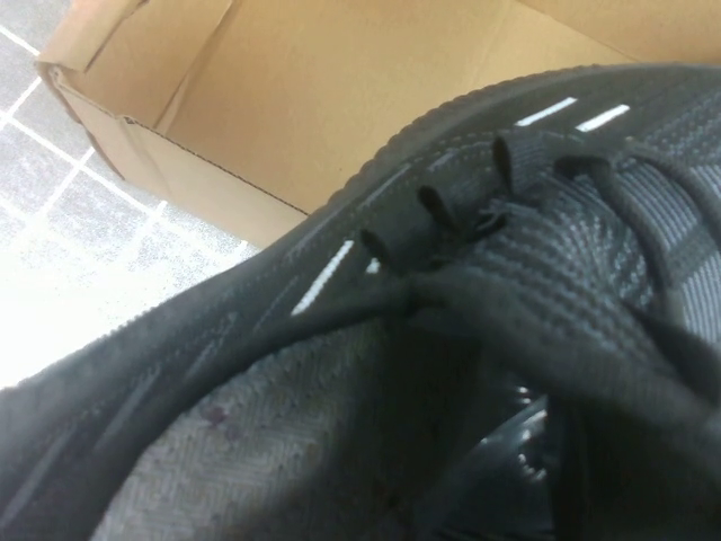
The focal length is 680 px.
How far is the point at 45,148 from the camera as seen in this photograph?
375mm

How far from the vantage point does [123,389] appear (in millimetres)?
84

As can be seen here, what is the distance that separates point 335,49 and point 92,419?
35.0cm

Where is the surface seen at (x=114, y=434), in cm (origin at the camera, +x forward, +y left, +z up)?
(8.3, 2.9, -1.9)

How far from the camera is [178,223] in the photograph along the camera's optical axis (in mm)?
375

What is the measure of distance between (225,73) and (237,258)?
0.11 m

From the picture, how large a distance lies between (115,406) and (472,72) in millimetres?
366

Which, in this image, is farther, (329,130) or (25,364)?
(329,130)

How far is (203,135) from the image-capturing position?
1.249ft

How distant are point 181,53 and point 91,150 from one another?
76 millimetres

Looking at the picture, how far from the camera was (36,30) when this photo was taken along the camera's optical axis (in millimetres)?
386

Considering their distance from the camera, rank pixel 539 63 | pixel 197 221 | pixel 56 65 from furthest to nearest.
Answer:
pixel 539 63 → pixel 197 221 → pixel 56 65

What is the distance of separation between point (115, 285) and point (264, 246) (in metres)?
0.08

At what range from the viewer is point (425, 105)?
39.7 centimetres

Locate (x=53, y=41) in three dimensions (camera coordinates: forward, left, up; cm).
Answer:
(25.0, 10.8, 8.7)

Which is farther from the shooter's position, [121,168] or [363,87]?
[363,87]

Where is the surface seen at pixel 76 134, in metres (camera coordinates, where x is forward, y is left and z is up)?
(0.378, 0.152, 0.080)

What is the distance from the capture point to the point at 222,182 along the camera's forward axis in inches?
10.99

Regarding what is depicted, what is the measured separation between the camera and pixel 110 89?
0.29 m

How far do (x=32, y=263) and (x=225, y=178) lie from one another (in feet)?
0.51

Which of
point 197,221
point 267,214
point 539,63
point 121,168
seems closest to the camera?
point 267,214

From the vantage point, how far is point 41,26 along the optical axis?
0.39 metres

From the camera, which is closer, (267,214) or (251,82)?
(267,214)
